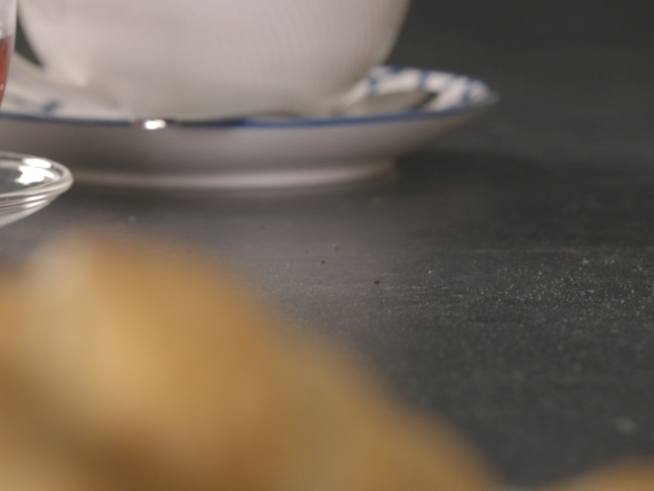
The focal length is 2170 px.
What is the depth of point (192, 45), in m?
0.577
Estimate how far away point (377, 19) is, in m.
0.588
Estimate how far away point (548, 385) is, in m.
0.404
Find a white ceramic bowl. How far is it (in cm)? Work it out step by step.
Position in the image: (208, 10)
Opposite edges: (19, 10), (405, 10)
Apparent size = 405 - 19 = 386 px
Actual size ≈ 10.3 cm
Depth = focal length × actual size / apparent size = 2170 × 10.3 / 386 = 57.9 cm
